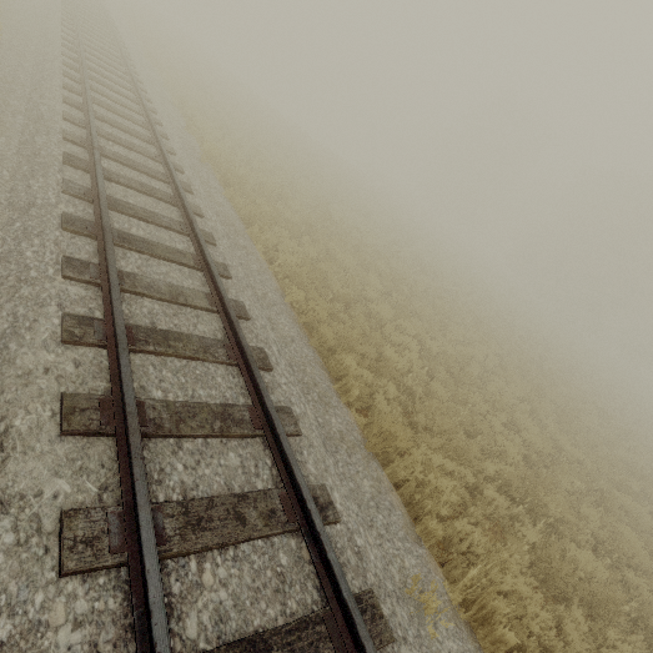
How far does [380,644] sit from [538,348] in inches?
828

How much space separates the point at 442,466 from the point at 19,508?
242 inches

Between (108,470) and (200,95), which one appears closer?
(108,470)

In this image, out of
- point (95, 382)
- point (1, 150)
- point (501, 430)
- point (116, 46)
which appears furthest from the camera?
point (116, 46)

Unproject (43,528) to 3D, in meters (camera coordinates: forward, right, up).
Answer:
(2.62, -1.89, -1.35)

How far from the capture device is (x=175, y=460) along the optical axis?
3.59 m

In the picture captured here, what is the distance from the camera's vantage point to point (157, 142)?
9.89 metres

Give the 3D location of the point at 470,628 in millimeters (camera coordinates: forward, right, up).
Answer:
(4390, 1594, -3360)

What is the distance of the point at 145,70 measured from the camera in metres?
17.4

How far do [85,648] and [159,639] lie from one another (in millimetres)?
422

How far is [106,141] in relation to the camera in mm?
8402

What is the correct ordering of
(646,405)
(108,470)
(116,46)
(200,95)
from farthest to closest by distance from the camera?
1. (646,405)
2. (200,95)
3. (116,46)
4. (108,470)

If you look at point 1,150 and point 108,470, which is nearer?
point 108,470

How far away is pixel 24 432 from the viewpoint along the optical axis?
3043 millimetres

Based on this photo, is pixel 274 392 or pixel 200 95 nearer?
pixel 274 392

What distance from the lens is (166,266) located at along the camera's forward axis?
6.01 meters

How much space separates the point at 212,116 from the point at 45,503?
19.4 m

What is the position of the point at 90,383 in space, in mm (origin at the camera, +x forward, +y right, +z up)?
(3690, -2196, -538)

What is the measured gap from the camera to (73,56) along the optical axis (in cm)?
1163

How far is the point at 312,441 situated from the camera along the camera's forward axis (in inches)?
192

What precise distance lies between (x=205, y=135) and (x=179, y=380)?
490 inches

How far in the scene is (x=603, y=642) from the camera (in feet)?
19.9

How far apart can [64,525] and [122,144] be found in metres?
8.40
